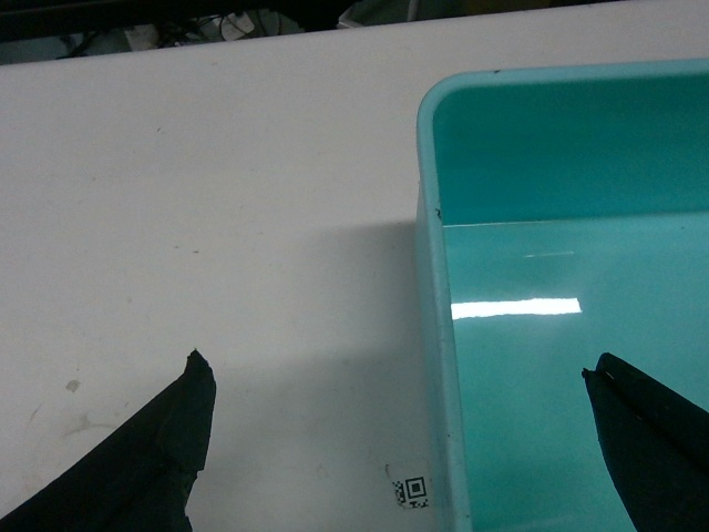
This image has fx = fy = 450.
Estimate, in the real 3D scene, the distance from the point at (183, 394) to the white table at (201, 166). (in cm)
16.6 centimetres
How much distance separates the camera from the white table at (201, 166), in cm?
22.3 centimetres
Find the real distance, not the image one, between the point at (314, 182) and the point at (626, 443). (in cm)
17.3 centimetres
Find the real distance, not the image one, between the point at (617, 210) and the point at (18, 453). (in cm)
28.9 centimetres
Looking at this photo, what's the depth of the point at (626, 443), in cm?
9.1 centimetres
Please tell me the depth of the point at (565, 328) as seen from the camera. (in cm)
20.3 centimetres
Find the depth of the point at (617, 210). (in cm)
20.7 centimetres
